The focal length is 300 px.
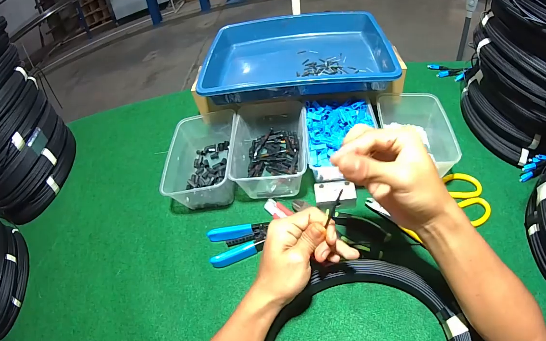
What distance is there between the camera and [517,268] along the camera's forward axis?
0.31m

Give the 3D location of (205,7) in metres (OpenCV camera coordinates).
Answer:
(-0.989, -2.134, 3.464)

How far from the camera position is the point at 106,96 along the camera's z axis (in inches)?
83.17

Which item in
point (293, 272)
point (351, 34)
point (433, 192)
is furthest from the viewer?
point (351, 34)

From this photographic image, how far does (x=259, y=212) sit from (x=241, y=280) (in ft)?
0.37

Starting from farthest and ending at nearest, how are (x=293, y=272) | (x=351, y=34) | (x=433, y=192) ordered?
(x=351, y=34) > (x=293, y=272) > (x=433, y=192)

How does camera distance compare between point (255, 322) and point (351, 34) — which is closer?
point (255, 322)

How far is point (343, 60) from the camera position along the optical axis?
54.1 cm

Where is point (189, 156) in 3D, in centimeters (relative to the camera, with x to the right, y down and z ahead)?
(-16.4, -2.6, 56.3)

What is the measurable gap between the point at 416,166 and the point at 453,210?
0.203 feet

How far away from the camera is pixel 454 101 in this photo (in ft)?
1.83

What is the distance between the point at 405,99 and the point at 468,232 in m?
0.40

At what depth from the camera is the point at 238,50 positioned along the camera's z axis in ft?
2.10

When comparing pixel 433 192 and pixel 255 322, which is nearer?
pixel 433 192

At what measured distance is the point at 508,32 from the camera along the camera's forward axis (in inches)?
12.14

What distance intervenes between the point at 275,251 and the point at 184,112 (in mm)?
521

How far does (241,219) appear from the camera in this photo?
1.533 feet

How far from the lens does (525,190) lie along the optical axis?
383 mm

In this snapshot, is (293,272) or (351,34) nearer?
(293,272)

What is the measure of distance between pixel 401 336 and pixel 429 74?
59.1 centimetres

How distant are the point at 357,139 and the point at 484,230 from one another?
0.31m

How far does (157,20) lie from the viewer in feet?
11.87

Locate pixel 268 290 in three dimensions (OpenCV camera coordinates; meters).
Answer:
(-0.008, 0.121, 0.282)
